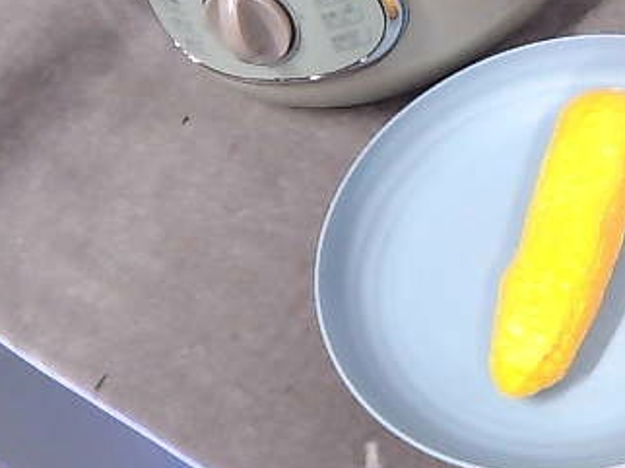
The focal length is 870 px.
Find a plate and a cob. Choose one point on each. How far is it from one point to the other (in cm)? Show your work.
Plate: at (400, 282), depth: about 37.7 cm
Cob: at (575, 243), depth: about 32.3 cm
Offset across the image: about 6.3 cm
Depth offset = 37.7 - 32.3 = 5.4 cm
Straight-line distance = sqrt(offset across the image^2 + depth offset^2) = sqrt(6.3^2 + 5.4^2) = 8.3 cm
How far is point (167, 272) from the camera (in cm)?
43.4
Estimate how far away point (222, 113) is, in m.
0.475
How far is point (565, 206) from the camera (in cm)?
32.9
